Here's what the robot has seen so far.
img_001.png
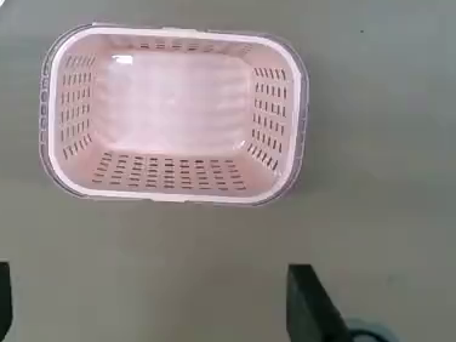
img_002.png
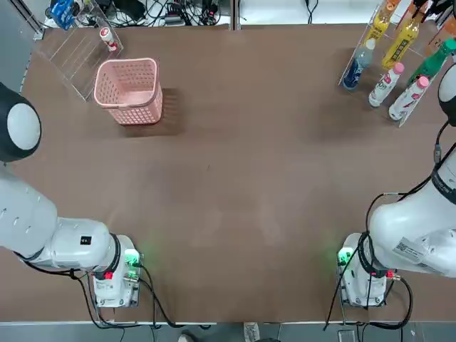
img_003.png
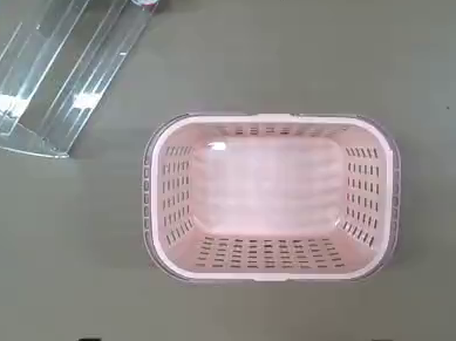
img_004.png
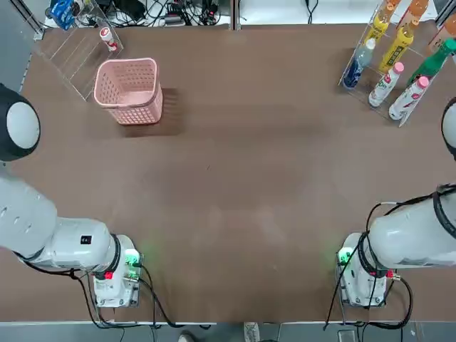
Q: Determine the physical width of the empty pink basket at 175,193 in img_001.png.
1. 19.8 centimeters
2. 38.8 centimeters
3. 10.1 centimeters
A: 1
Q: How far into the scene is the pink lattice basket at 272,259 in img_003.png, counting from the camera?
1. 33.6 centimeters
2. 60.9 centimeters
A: 2
